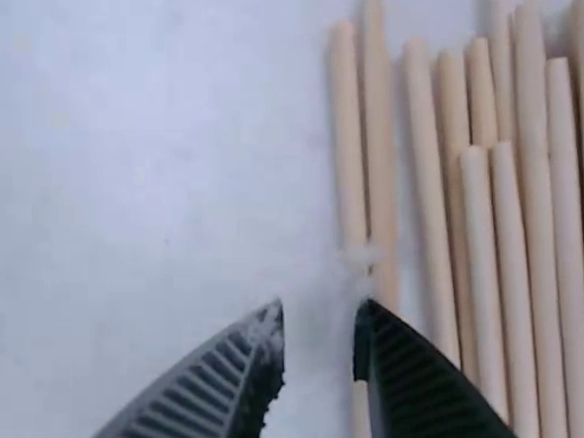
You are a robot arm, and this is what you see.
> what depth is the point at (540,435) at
13.0 cm
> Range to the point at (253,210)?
13.0 cm
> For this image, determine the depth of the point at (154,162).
12.9 cm
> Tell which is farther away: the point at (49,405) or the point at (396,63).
the point at (49,405)
